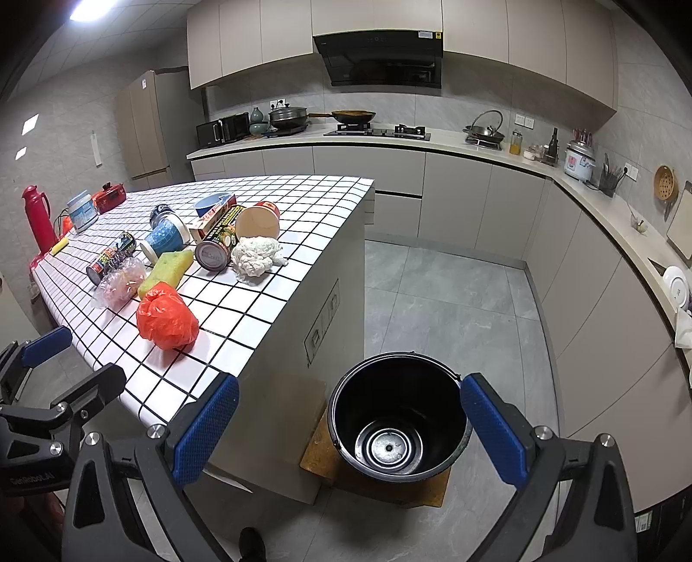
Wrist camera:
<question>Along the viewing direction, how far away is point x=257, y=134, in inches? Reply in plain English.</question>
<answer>Point x=257, y=134 sits 78.2 inches from the camera.</answer>
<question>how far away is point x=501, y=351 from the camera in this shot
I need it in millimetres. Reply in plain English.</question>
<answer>The camera sees point x=501, y=351 at a depth of 1249 millimetres.</answer>
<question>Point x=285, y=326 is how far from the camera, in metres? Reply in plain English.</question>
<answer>Point x=285, y=326 appears at a camera distance of 0.334 metres.</answer>
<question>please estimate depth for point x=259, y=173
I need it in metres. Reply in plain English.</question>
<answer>The distance between the lens and point x=259, y=173 is 1.902 metres.</answer>
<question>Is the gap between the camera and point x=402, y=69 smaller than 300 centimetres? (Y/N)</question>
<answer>Y</answer>
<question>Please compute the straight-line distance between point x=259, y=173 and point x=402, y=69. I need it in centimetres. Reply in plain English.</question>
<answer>The direct distance between point x=259, y=173 and point x=402, y=69 works out to 141.9 centimetres.</answer>
